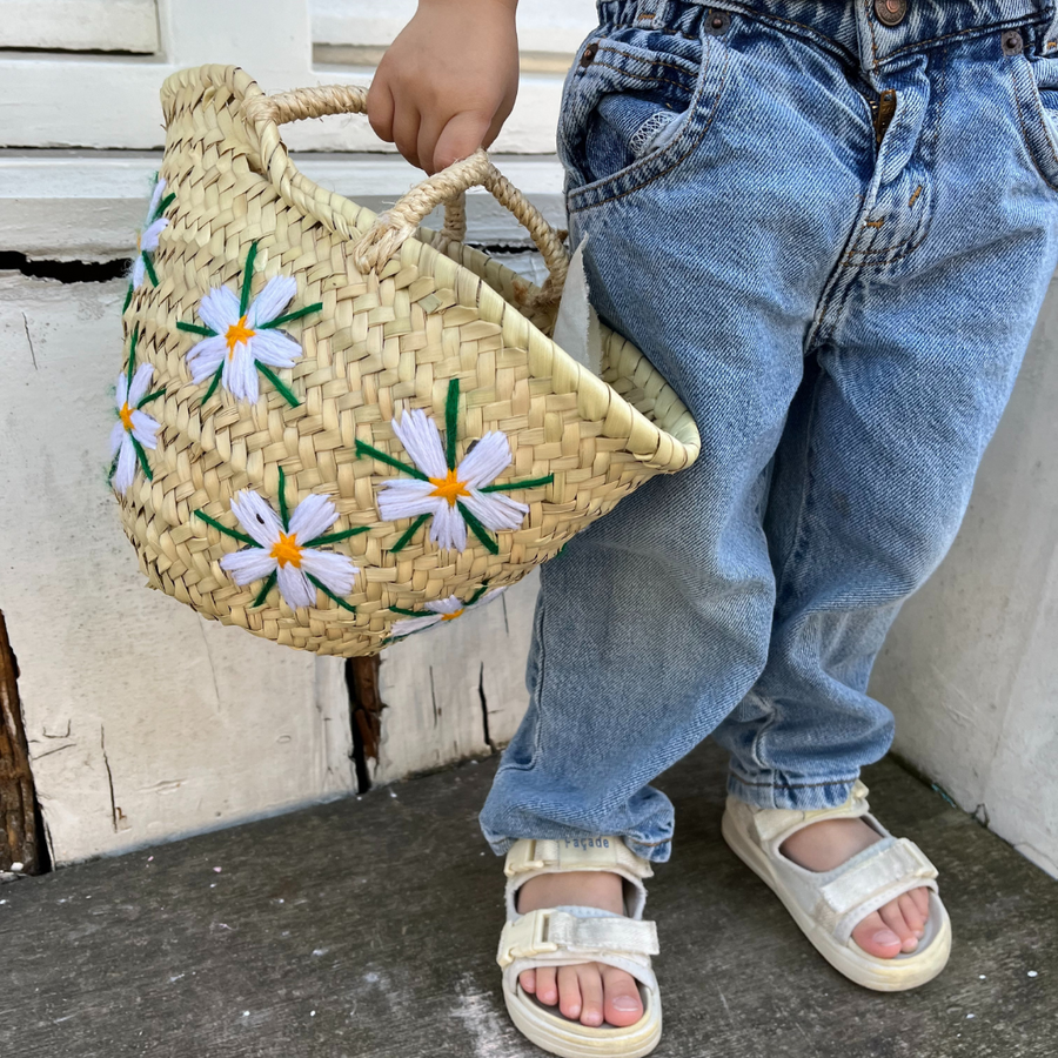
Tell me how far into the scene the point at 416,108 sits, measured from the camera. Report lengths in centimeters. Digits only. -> 62.5
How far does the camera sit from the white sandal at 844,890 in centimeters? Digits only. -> 79.1
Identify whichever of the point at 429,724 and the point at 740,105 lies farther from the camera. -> point at 429,724
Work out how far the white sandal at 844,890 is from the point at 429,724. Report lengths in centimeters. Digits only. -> 29.9
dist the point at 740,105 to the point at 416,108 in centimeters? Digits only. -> 14.3
